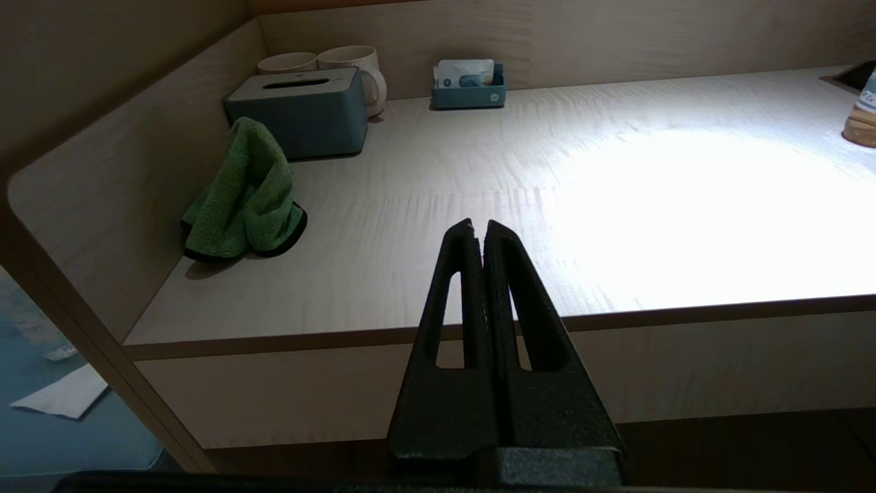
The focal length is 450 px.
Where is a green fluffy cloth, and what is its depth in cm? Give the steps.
Location: (244, 216)
Edge pixels: (223, 259), (282, 152)
Size in pixels = √((282 − 223)² + (259 − 152)²) = 122 px
Actual size ≈ 12.2 cm
Distance from the camera = focal length × actual size ÷ size in pixels = 450 × 12.2 ÷ 122 = 45.0 cm
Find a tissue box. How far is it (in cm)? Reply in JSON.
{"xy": [308, 105], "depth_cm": 55.2}
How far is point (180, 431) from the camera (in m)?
0.44
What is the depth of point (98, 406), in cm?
59.7
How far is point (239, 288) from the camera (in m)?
0.41
